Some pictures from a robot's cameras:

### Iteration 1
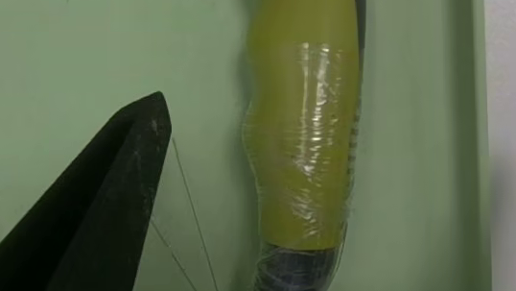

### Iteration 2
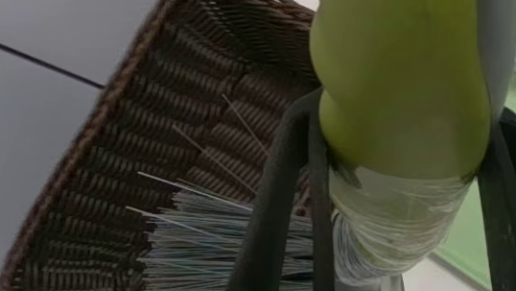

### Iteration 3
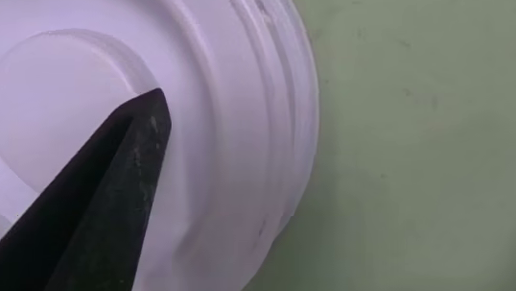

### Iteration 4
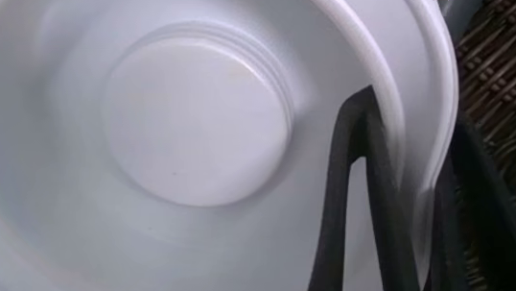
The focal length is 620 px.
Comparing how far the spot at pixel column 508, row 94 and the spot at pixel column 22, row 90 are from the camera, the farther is the spot at pixel column 508, row 94.
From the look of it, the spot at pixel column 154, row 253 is 183 millimeters from the camera.
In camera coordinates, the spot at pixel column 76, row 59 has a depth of 173 millimeters.
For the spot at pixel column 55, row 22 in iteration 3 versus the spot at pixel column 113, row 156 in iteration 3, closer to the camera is the spot at pixel column 113, row 156 in iteration 3.
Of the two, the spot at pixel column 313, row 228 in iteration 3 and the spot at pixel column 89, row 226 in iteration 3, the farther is the spot at pixel column 313, row 228 in iteration 3.
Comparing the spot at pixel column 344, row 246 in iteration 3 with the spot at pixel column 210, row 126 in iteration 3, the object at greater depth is the spot at pixel column 344, row 246 in iteration 3.
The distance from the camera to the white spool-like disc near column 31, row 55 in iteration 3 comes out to 142 millimeters.
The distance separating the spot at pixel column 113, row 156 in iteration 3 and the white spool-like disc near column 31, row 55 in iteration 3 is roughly 50 millimeters.
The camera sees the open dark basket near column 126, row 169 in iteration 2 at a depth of 505 millimeters.
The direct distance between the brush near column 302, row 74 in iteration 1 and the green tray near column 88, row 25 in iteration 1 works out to 68 millimeters.
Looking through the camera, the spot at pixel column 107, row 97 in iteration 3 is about 140 millimeters away.
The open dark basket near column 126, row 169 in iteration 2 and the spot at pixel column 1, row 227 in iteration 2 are 97 millimeters apart.
